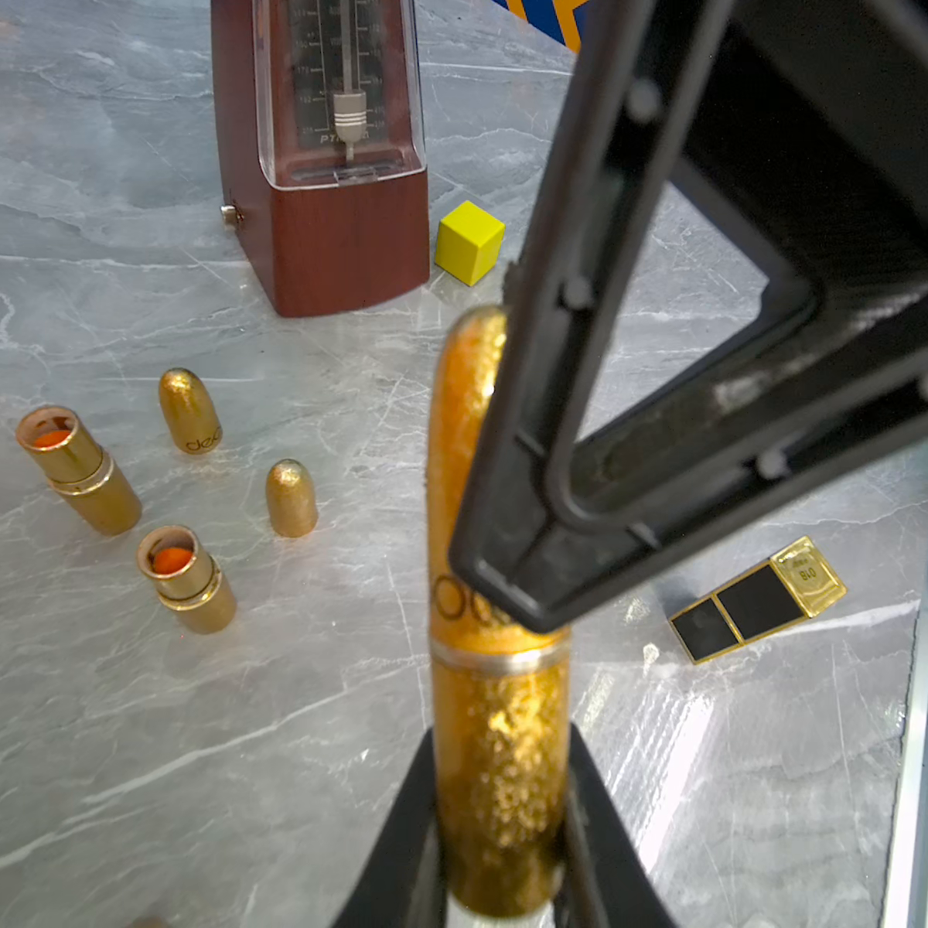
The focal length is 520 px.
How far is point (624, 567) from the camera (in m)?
0.057
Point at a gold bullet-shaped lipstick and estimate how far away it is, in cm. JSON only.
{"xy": [83, 475], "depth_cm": 17.6}
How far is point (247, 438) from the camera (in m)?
0.242
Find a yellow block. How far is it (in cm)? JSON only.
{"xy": [470, 233], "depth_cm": 30.6}
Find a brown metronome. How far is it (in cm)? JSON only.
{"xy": [311, 63], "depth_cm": 21.5}
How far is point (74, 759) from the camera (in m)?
0.172
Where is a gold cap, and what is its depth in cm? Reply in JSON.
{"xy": [192, 420], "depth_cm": 21.7}
